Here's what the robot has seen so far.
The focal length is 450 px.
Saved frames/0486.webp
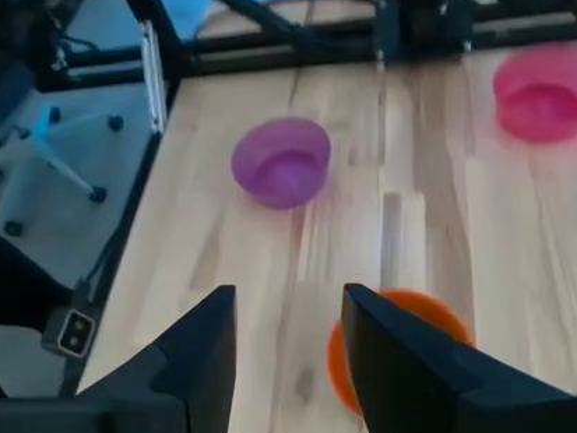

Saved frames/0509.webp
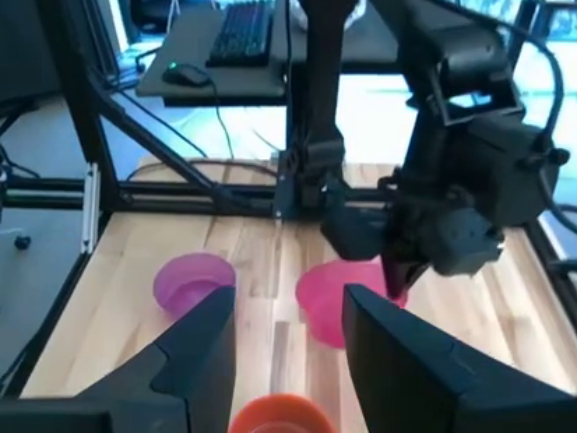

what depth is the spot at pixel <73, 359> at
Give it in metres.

0.585

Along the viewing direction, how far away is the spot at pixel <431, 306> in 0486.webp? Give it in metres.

0.398

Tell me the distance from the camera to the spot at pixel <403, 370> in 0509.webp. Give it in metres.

0.073

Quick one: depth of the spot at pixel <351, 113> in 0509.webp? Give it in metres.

2.820

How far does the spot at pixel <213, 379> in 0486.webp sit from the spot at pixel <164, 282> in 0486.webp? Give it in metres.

0.479

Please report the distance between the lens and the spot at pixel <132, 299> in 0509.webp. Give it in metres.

0.668

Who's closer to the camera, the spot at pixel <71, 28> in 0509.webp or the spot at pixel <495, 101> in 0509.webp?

spot at pixel <495, 101> in 0509.webp

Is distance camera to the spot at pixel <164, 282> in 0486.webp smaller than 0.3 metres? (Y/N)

N.

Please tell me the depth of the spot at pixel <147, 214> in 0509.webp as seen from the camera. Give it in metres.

0.822

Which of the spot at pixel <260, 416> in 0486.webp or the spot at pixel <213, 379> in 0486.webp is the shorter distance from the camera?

spot at pixel <213, 379> in 0486.webp

